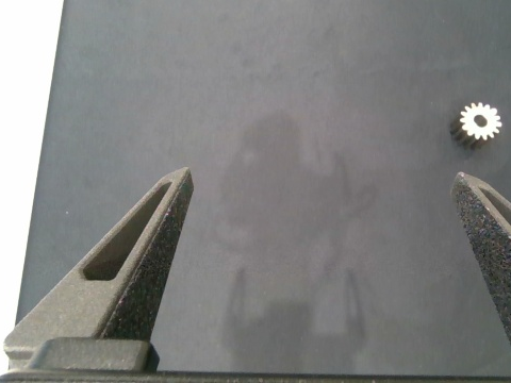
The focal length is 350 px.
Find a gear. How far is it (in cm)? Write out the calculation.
Location: (477, 127)
Edges: (466, 145), (489, 107)
Size in pixels = √((489 - 466)² + (145 - 107)²) = 44 px
Actual size ≈ 4.4 cm
Distance from the camera = focal length · actual size / size in pixels = 350 · 4.4 / 44 = 35.0 cm
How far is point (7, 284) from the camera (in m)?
0.321
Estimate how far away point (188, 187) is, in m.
0.120
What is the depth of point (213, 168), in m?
0.356
